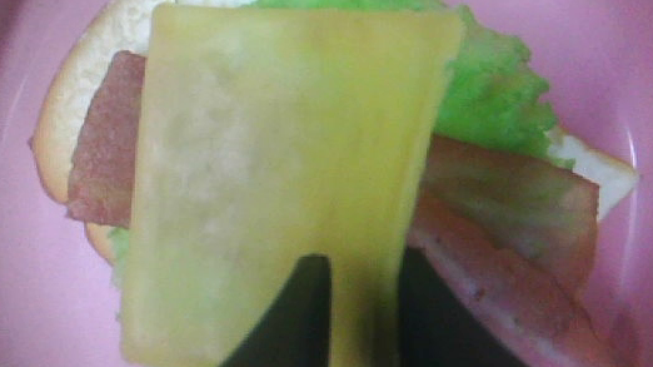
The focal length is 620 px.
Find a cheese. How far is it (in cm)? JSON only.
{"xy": [274, 183], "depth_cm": 12.4}
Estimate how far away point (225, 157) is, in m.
0.126
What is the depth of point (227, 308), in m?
0.125
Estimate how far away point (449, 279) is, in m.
0.153
